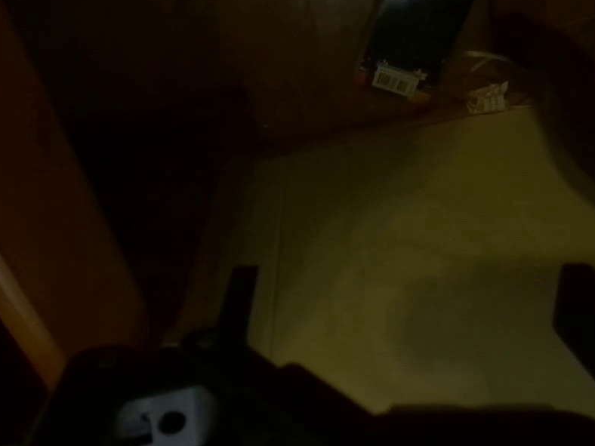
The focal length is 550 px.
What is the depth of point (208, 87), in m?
0.771
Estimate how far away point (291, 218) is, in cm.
64.5
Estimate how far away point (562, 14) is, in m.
0.715
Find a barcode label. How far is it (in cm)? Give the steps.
Position in the image: (393, 81)
Endpoints: (374, 75), (416, 87)
Size in the image = √((416 - 374)² + (87 - 75)²) = 44 px
Real size ≈ 5.9 cm
Depth = focal length × real size / size in the image = 550 × 5.9 / 44 = 73.8 cm
